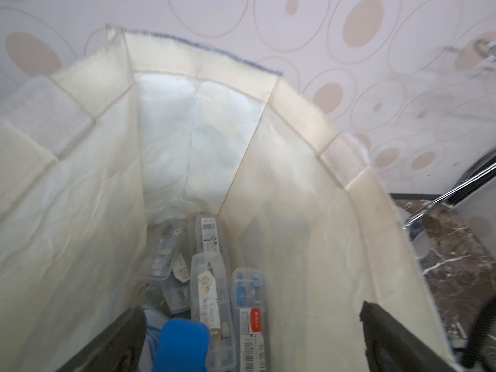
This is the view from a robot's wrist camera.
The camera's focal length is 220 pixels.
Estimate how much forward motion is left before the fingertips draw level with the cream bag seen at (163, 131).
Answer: 18 cm
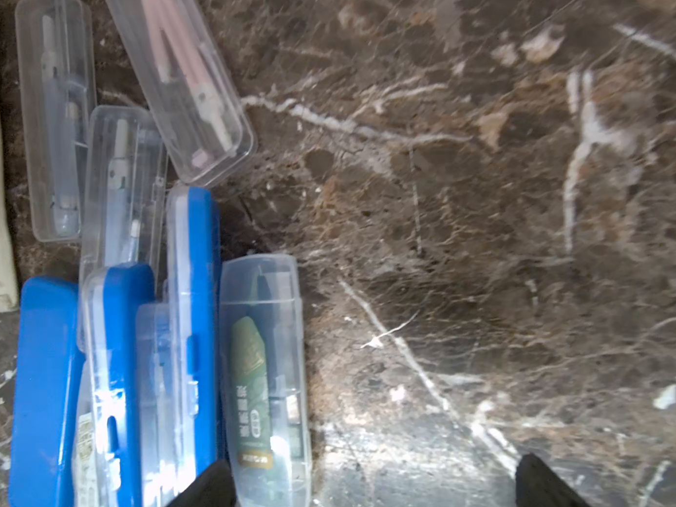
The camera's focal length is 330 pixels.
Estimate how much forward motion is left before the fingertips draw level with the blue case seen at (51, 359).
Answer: 10 cm
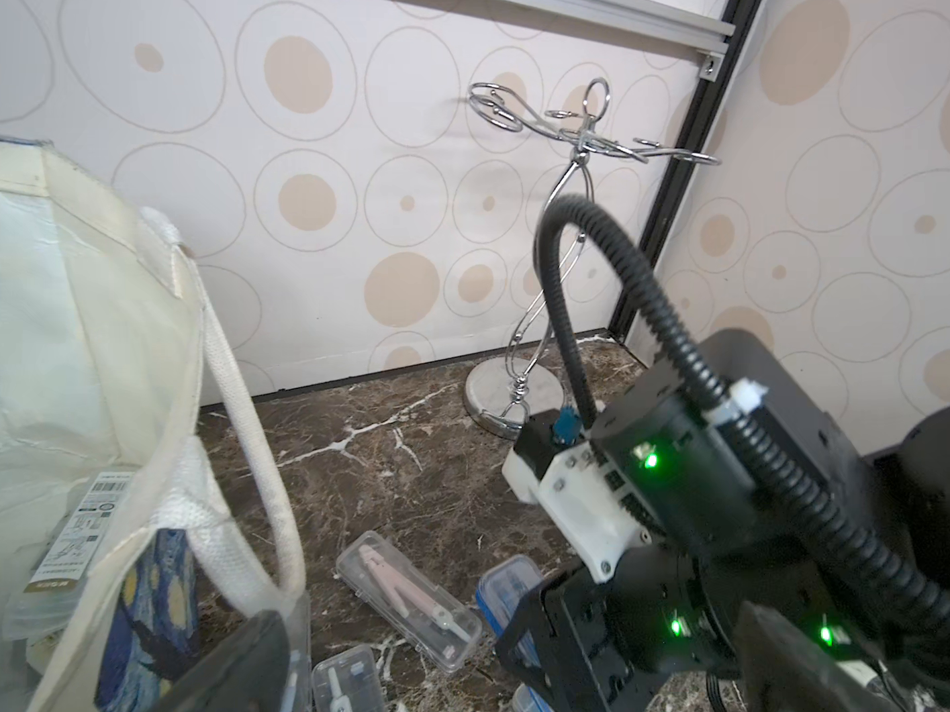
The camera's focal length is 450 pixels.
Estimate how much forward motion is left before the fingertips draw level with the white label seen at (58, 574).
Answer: 14 cm
